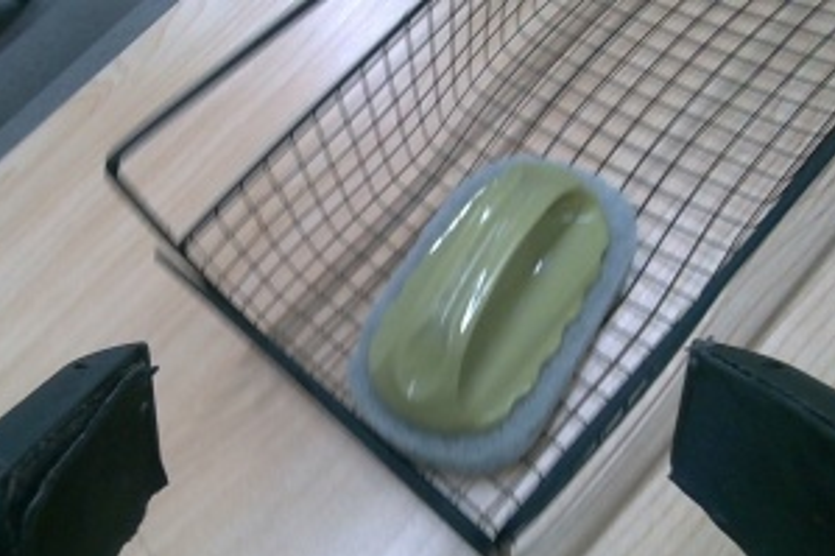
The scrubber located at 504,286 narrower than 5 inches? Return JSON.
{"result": true}

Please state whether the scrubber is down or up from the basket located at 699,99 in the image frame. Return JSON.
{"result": "down"}

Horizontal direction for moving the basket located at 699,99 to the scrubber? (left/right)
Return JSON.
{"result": "left"}

